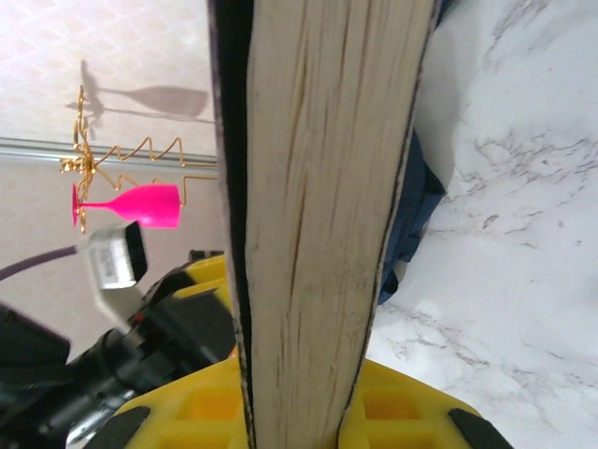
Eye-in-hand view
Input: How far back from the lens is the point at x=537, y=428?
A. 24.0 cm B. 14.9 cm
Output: A. 24.0 cm
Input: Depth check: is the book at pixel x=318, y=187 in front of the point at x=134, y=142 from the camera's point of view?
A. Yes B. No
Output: A. Yes
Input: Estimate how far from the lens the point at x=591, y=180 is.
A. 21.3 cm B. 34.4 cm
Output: A. 21.3 cm
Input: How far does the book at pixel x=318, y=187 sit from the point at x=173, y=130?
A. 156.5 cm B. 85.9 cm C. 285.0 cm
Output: B. 85.9 cm
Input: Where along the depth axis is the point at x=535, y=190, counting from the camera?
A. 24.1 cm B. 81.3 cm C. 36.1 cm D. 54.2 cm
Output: A. 24.1 cm
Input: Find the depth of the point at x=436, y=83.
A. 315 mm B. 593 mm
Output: A. 315 mm
